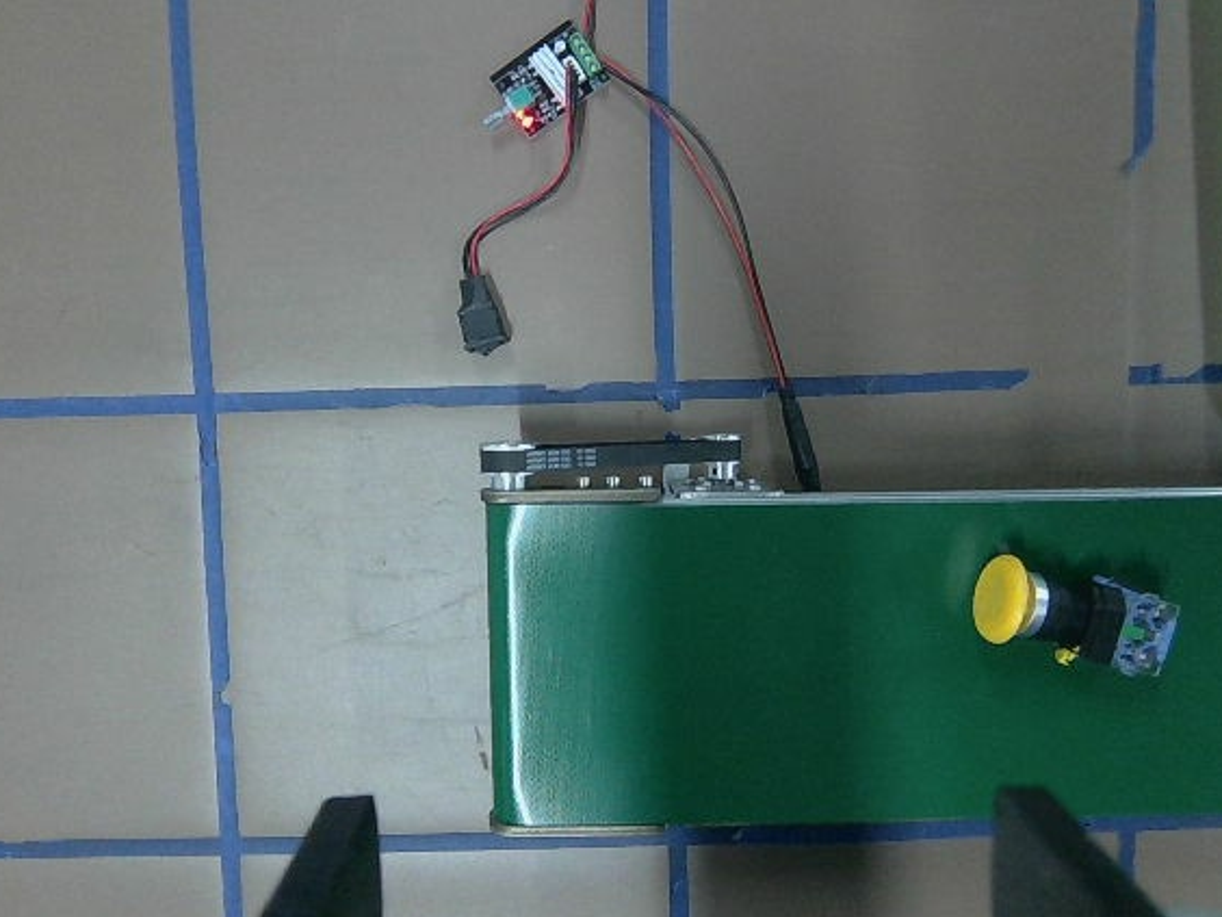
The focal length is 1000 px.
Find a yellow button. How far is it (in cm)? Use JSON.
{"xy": [1006, 595], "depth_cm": 43.6}
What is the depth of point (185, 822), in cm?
54.0
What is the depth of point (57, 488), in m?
0.525
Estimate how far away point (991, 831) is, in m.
0.535
